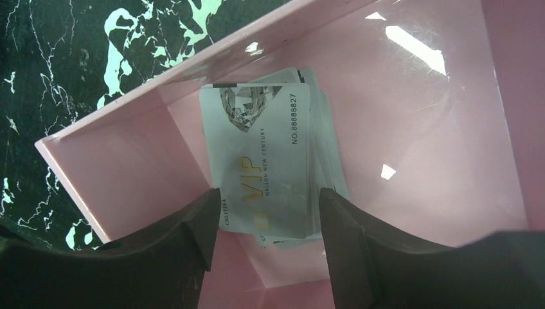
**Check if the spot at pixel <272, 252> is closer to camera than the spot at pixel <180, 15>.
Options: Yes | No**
No

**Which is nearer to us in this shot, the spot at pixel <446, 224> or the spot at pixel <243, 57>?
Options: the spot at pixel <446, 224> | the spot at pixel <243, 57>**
the spot at pixel <243, 57>

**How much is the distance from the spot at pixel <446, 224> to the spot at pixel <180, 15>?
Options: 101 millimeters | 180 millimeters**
180 millimeters

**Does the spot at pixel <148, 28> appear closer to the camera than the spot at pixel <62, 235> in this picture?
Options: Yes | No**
Yes

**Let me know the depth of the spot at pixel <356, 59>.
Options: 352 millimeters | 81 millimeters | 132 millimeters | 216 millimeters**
132 millimeters

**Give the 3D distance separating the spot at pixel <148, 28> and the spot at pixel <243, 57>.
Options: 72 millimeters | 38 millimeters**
72 millimeters

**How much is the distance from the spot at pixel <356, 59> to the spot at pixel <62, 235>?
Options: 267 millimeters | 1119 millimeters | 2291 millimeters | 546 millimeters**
267 millimeters

